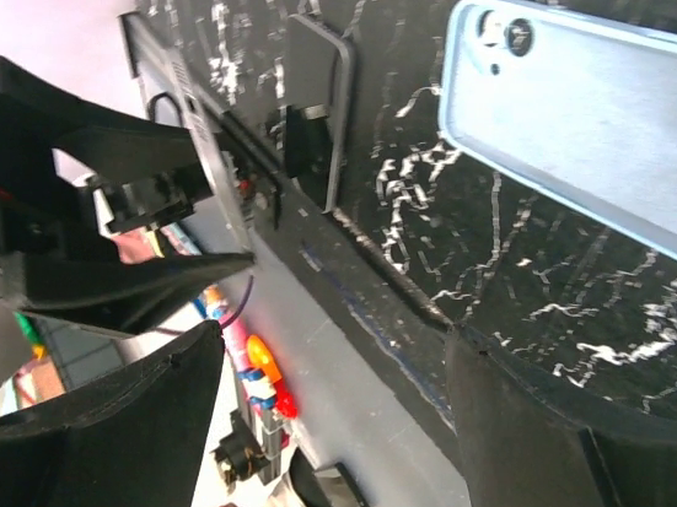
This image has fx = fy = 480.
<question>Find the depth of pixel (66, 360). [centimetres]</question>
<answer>242.7 centimetres.</answer>
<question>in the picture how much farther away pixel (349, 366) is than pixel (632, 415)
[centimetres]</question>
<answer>Approximately 46.1 centimetres.</answer>
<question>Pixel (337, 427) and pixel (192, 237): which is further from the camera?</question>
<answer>Pixel (192, 237), I'd say.</answer>
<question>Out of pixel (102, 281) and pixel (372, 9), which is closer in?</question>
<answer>Pixel (102, 281) is the nearer one.</answer>
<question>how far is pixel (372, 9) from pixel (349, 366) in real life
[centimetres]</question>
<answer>Estimated: 36.8 centimetres.</answer>
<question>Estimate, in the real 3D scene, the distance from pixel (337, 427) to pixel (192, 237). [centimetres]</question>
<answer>It comes to 43.3 centimetres.</answer>
